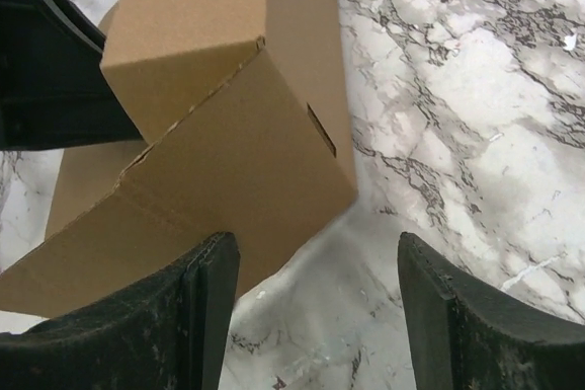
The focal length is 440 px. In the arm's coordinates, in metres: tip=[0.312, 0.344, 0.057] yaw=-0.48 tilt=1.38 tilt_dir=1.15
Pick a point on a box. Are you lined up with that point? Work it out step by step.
Box: at (223, 62)
Where the gripper would land if lowered straight down: (351, 277)
Gap right in the image ≈ -0.005 m
Gap up in the image ≈ 0.030 m
Image right, in the arm's axes = (cos(yaw), sin(yaw)) = (cos(-0.48), sin(-0.48)) = (0.887, -0.462)
Image up, in the arm's axes = (-sin(yaw), cos(yaw)) = (0.462, 0.887)
Move = gap right * image right + gap up * image up = -0.005 * (0.887, -0.462) + 0.030 * (0.462, 0.887) = (0.009, 0.029) m
Goal = tip + move = (0.312, 0.344) + (0.009, 0.029) = (0.321, 0.373) m
Distance to move = sqrt(0.009^2 + 0.029^2) = 0.030 m
Lined up (within 0.02 m)? 0.030 >= 0.02, so no
